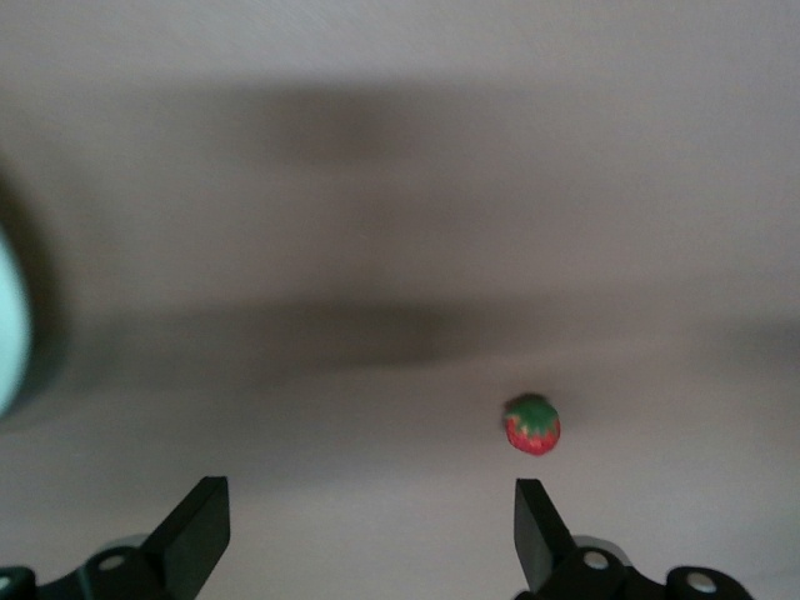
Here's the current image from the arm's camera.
approach-axis distance from the gripper tips to the pale mint-green plate at pixel <15, 311> - 4.5 centimeters
the pale mint-green plate at pixel <15, 311> above/below tool axis (wrist cam) - 5.6 centimeters up
the pale mint-green plate at pixel <15, 311> left or right of hand - left
